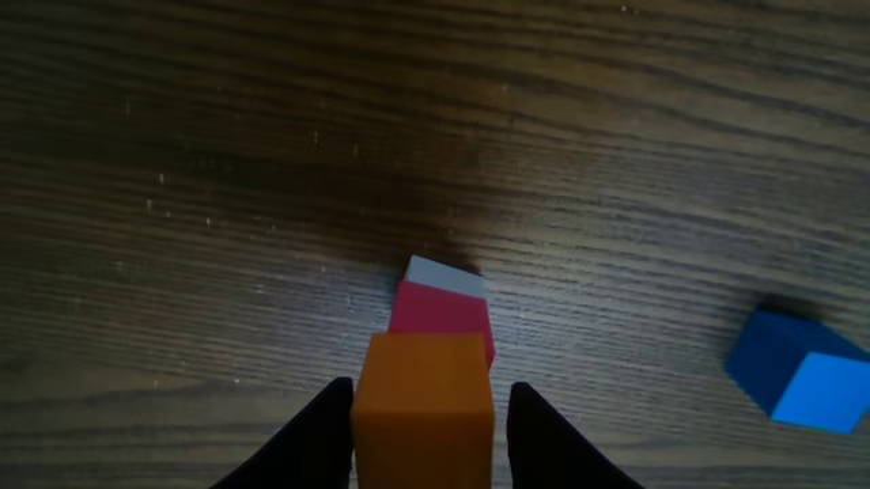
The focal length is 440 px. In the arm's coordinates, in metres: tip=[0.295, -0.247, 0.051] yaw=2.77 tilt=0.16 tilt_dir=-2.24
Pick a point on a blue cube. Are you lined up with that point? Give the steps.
Blue cube: at (799, 370)
Going straight down, the gripper lands at: (426, 408)
Offset right in the image ≈ 0.113 m
Offset up in the image ≈ -0.014 m (measured parallel to the ground, though from here the point appears above the landing spot)
Image right, in the arm's axes = (cos(yaw), sin(yaw)) = (cos(2.77), sin(2.77)) = (-0.932, 0.363)
Image up, in the arm's axes = (-sin(yaw), cos(yaw)) = (-0.363, -0.932)
Move = offset right × image right + offset up × image up = 0.113 × (-0.932, 0.363) + (-0.014) × (-0.363, -0.932) = (-0.100, 0.054) m
New position = tip + move = (0.295, -0.247) + (-0.100, 0.054) = (0.195, -0.193) m
Length of the move = √((-0.100)² + 0.054²) = 0.114 m
Lined up (within 0.02 m)? 0.114 ≥ 0.02, so no
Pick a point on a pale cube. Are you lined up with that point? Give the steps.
Pale cube: at (446, 276)
Going straight down, the gripper lands at: (426, 408)
Offset right in the image ≈ 0.006 m
Offset up in the image ≈ 0.010 m
Image right, in the arm's axes = (cos(yaw), sin(yaw)) = (cos(2.77), sin(2.77)) = (-0.932, 0.363)
Image up, in the arm's axes = (-sin(yaw), cos(yaw)) = (-0.363, -0.932)
Move = offset right × image right + offset up × image up = 0.006 × (-0.932, 0.363) + 0.010 × (-0.363, -0.932) = (-0.009, -0.007) m
New position = tip + move = (0.295, -0.247) + (-0.009, -0.007) = (0.286, -0.254) m
Length of the move = √((-0.009)² + (-0.007)²) = 0.011 m
Lined up (within 0.02 m)? 0.011 < 0.02, so yes
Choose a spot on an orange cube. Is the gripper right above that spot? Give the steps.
Orange cube: at (422, 414)
Going straight down, the gripper lands at: (426, 408)
Offset right in the image ≈ 0.000 m
Offset up in the image ≈ 0.012 m
Image right, in the arm's axes = (cos(yaw), sin(yaw)) = (cos(2.77), sin(2.77)) = (-0.932, 0.363)
Image up, in the arm's axes = (-sin(yaw), cos(yaw)) = (-0.363, -0.932)
Move = offset right × image right + offset up × image up = 0.000 × (-0.932, 0.363) + 0.012 × (-0.363, -0.932) = (-0.004, -0.011) m
New position = tip + move = (0.295, -0.247) + (-0.004, -0.011) = (0.291, -0.258) m
Length of the move = √((-0.004)² + (-0.011)²) = 0.012 m
Lined up (within 0.02 m)? 0.012 < 0.02, so yes
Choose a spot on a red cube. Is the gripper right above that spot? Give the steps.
Red cube: at (441, 313)
Going straight down, the gripper lands at: (426, 408)
Offset right in the image ≈ 0.004 m
Offset up in the image ≈ 0.010 m
Image right, in the arm's axes = (cos(yaw), sin(yaw)) = (cos(2.77), sin(2.77)) = (-0.932, 0.363)
Image up, in the arm's axes = (-sin(yaw), cos(yaw)) = (-0.363, -0.932)
Move = offset right × image right + offset up × image up = 0.004 × (-0.932, 0.363) + 0.010 × (-0.363, -0.932) = (-0.007, -0.008) m
New position = tip + move = (0.295, -0.247) + (-0.007, -0.008) = (0.288, -0.255) m
Length of the move = √((-0.007)² + (-0.008)²) = 0.011 m
Lined up (within 0.02 m)? 0.011 < 0.02, so yes
